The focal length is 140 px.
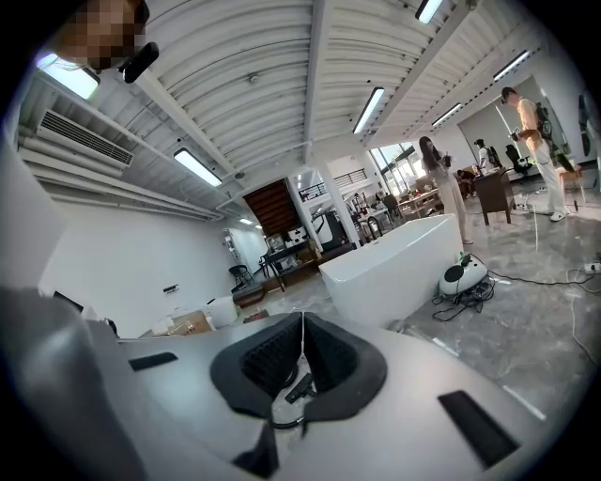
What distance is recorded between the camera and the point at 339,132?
2696 mm

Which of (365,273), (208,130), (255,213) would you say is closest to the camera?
(365,273)

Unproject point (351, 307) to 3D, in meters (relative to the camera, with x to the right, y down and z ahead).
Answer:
(0.339, 0.449, 0.920)

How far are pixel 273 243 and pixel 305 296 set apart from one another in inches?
100.27

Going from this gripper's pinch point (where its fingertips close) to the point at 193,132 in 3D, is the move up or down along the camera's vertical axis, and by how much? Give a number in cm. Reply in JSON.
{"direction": "up", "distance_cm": 146.8}

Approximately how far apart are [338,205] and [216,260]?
3596 mm

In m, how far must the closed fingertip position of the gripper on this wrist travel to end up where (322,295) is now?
2.17

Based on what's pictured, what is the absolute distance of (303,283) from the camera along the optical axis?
10.257 ft

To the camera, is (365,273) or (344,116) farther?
(344,116)

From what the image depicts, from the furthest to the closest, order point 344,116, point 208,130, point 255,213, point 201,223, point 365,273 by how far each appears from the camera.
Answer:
point 255,213
point 201,223
point 344,116
point 208,130
point 365,273

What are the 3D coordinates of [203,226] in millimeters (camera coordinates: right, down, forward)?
(-2818, -475, 3518)

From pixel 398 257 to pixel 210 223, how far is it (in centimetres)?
478.5

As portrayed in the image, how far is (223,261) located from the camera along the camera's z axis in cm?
392.7

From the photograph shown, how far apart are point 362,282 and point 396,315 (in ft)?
1.49

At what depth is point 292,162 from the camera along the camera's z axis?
11.115 ft

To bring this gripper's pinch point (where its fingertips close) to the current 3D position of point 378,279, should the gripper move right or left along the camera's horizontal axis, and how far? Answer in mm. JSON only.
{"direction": "right", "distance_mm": 536}

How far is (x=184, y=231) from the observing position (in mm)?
2708

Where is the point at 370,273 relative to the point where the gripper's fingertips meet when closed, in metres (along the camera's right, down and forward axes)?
(0.465, 0.153, 0.801)

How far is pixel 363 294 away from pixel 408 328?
48.5 cm

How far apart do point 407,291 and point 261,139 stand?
303.8cm

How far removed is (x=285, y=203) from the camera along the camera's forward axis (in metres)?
4.62

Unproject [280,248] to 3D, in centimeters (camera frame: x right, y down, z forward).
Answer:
(-73.6, 15.5, 451.0)

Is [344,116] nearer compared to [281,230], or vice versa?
[344,116]

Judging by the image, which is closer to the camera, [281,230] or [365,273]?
[365,273]

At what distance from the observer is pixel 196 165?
5.354 feet

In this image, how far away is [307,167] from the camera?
3.50 m

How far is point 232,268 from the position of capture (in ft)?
12.37
